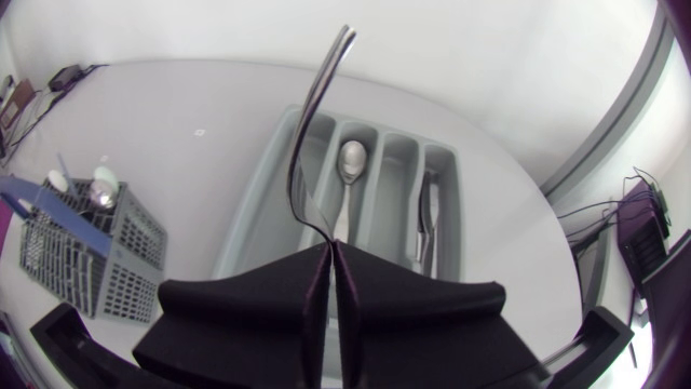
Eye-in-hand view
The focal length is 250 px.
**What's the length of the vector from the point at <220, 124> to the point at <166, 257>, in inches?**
Approx. 10.1 in

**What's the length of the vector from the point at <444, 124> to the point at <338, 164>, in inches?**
Approx. 11.3 in

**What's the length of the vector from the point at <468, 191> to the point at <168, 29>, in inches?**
Approx. 33.4 in

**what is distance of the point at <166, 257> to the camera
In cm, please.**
Approx. 26.4 cm

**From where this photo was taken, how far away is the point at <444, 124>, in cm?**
Approx. 50.1 cm

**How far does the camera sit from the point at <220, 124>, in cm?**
Approx. 41.1 cm

